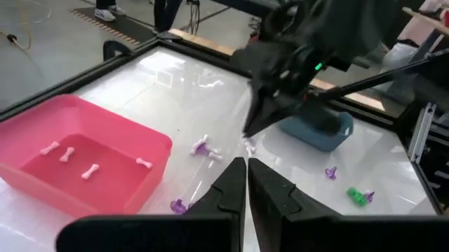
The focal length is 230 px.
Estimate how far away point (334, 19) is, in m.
0.208
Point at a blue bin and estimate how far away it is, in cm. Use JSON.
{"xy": [325, 142], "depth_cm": 45.9}
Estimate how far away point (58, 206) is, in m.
0.259
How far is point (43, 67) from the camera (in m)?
1.868
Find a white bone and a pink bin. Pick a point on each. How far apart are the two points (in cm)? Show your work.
White bone: pixel (45, 150), depth: about 31.7 cm
Pink bin: pixel (109, 140), depth: about 34.7 cm
Offset in the image plane: about 7.7 cm
Depth offset = 34.7 - 31.7 = 3.0 cm
Straight-line distance = sqrt(offset in the image plane^2 + depth offset^2) = sqrt(7.7^2 + 3.0^2) = 8.3 cm
